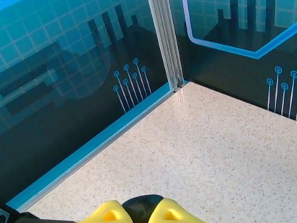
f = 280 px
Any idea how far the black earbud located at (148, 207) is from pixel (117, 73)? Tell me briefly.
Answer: 74.3 centimetres or so.
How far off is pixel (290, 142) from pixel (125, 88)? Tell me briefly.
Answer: ~46.2 centimetres
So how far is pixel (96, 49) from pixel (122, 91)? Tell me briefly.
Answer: Somewhere around 16.2 centimetres.
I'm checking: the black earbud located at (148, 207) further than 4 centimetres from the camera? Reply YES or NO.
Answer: YES
